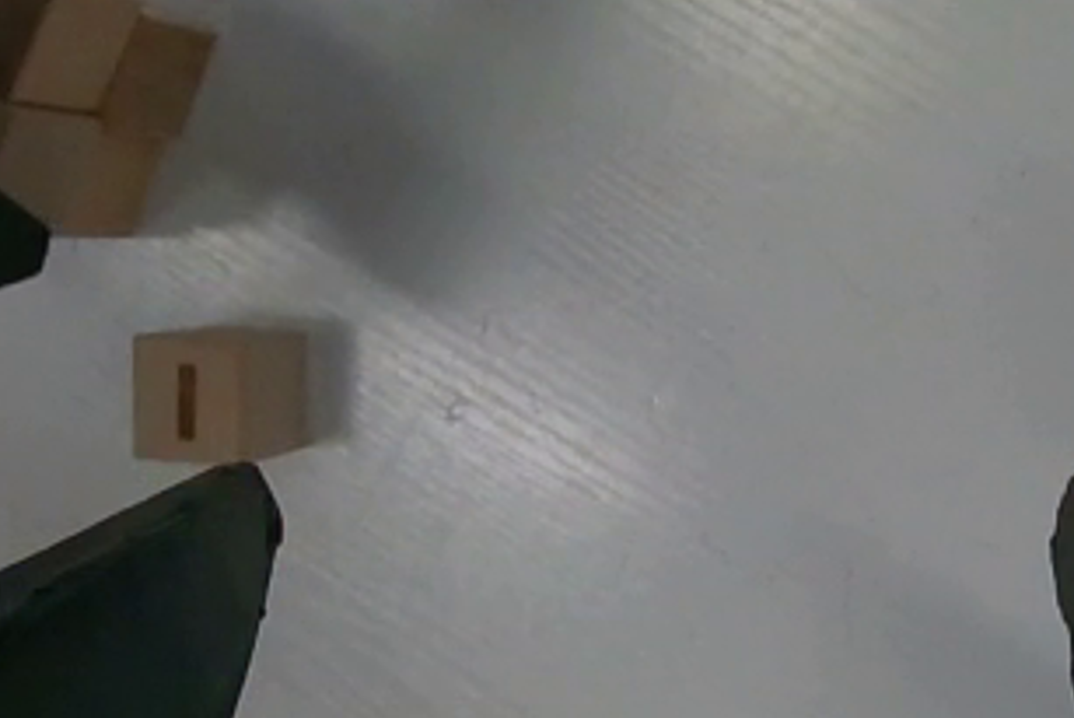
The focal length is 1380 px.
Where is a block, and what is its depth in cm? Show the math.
Location: (215, 390)
Endpoints: (134, 394), (306, 394)
Size in the image = 306 − 134 = 172 px
Actual size ≈ 4.0 cm
Distance from the camera = focal length × actual size ÷ size in the image = 1380 × 4.0 ÷ 172 = 32.1 cm
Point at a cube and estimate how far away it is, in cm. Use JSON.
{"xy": [85, 180], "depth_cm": 33.1}
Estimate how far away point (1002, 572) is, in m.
0.311
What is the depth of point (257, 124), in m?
0.350
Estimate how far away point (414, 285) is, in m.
0.342
